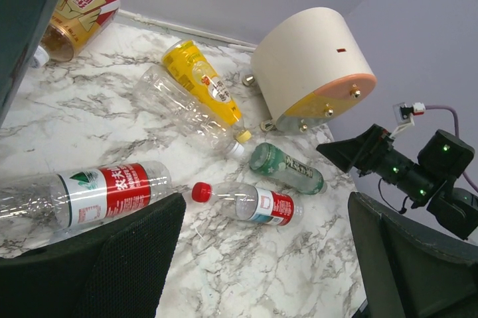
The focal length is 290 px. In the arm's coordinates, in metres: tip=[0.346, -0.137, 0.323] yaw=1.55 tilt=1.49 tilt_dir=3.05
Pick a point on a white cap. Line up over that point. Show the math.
White cap: at (41, 59)
Going straight down, the gripper lands at: (94, 285)
Gap right in the picture ≈ -0.151 m
Gap up in the picture ≈ 0.242 m
Picture right, in the arm's axes = (cos(yaw), sin(yaw)) = (cos(1.55), sin(1.55)) = (0.021, 1.000)
Picture up, in the arm's axes = (-sin(yaw), cos(yaw)) = (-1.000, 0.021)
Move = gap right × picture right + gap up × picture up = -0.151 × (0.021, 1.000) + 0.242 × (-1.000, 0.021) = (-0.245, -0.146) m
New position = tip + move = (0.346, -0.137) + (-0.245, -0.146) = (0.101, -0.283) m
Distance to move = √((-0.245)² + (-0.146)²) = 0.285 m
Already lined up (within 0.02 m)? 0.285 ≥ 0.02, so no
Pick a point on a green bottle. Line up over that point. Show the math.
Green bottle: at (271, 163)
Going straight down, the gripper lands at: (94, 285)
Gap right in the picture ≈ 0.230 m
Gap up in the picture ≈ 0.248 m
Picture right, in the arm's axes = (cos(yaw), sin(yaw)) = (cos(1.55), sin(1.55)) = (0.021, 1.000)
Picture up, in the arm's axes = (-sin(yaw), cos(yaw)) = (-1.000, 0.021)
Move = gap right × picture right + gap up × picture up = 0.230 × (0.021, 1.000) + 0.248 × (-1.000, 0.021) = (-0.243, 0.235) m
New position = tip + move = (0.346, -0.137) + (-0.243, 0.235) = (0.103, 0.098) m
Distance to move = √((-0.243)² + 0.235²) = 0.338 m
Already lined up (within 0.02 m)? 0.338 ≥ 0.02, so no
